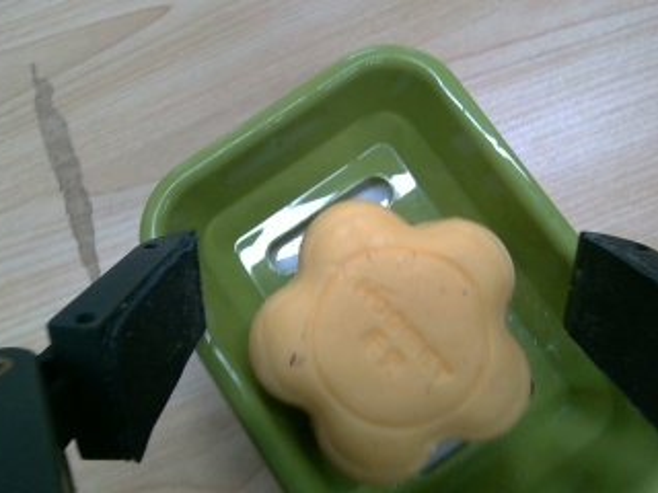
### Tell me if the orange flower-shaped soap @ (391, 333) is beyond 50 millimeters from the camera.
Yes

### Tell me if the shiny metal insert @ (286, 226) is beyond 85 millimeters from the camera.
Yes

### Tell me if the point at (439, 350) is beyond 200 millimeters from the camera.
No

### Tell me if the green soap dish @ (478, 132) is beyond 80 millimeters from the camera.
Yes

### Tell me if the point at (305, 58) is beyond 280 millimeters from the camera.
No

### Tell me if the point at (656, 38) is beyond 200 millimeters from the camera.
No

